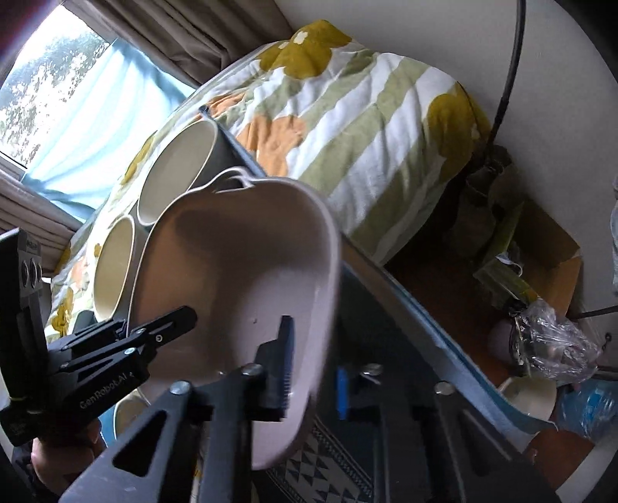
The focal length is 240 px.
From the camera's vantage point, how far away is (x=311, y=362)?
0.085 m

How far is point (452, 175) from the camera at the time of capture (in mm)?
435

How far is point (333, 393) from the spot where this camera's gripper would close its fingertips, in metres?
0.052

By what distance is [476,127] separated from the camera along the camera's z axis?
367 millimetres

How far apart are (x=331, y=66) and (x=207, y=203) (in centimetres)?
57.5

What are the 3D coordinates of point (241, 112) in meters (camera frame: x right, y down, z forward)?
(-0.190, -0.423, 0.542)

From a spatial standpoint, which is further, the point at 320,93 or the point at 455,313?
the point at 455,313

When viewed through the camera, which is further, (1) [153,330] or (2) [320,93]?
(2) [320,93]

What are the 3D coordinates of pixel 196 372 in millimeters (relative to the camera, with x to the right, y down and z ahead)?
(-92, 87, 161)

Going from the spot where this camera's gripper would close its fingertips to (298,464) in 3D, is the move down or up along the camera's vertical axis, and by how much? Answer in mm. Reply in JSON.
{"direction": "down", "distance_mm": 110}

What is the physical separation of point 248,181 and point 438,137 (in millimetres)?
427

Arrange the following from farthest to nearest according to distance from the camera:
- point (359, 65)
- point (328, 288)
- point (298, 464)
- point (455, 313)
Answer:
point (455, 313)
point (359, 65)
point (298, 464)
point (328, 288)

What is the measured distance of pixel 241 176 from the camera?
13.4cm

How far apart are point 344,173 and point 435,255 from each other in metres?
0.523

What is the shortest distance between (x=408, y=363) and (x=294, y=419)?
0.279 feet

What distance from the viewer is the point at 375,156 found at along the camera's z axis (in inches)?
14.93

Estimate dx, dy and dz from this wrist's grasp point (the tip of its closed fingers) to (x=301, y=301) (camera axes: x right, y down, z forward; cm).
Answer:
(-0.7, -1.1, 3.1)

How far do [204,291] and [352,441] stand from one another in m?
0.159

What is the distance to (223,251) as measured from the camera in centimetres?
17.5

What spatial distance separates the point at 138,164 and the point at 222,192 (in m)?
0.950

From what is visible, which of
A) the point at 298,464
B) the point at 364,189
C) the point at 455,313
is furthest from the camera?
the point at 455,313

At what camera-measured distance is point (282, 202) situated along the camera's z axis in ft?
0.435

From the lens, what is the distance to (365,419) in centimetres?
6.5

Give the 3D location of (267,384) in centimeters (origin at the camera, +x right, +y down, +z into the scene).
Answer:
(-1.5, 4.2, 7.4)

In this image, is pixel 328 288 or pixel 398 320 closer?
pixel 328 288

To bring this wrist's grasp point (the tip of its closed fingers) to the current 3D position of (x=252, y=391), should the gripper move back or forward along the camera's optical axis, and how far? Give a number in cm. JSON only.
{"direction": "back", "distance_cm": 5.8}

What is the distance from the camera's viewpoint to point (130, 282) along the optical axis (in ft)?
0.484
